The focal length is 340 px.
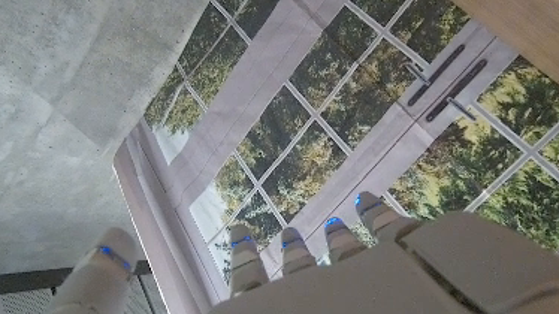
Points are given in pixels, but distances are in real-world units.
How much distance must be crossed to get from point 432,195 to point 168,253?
2.098ft

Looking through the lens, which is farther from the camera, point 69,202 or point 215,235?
point 69,202

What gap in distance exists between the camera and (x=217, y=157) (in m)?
0.849

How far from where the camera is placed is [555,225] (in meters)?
0.463

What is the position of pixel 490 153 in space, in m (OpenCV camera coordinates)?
(0.338, -0.004, 0.526)

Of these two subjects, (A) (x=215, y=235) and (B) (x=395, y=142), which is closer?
(B) (x=395, y=142)

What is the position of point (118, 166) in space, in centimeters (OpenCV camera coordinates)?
(-50.5, 3.3, 107.3)

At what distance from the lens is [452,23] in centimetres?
59.9

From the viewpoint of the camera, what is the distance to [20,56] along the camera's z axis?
0.840 meters

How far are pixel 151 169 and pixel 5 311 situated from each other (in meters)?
0.787

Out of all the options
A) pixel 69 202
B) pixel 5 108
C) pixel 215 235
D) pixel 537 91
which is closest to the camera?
pixel 537 91

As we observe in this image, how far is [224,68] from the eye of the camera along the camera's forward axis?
35.06 inches

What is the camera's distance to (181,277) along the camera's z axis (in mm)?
807

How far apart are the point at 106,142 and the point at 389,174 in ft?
3.065

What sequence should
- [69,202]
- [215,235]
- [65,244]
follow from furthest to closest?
[65,244]
[69,202]
[215,235]

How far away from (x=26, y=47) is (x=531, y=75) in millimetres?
1041

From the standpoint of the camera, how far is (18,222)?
1157 millimetres

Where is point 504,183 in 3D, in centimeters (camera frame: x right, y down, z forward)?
(35.0, 3.9, 50.8)

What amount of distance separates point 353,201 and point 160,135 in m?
0.633

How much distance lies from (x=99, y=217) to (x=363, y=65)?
1.180 m

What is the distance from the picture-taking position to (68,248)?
1.372 m

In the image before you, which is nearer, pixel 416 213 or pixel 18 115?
pixel 416 213

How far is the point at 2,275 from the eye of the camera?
1.264 metres
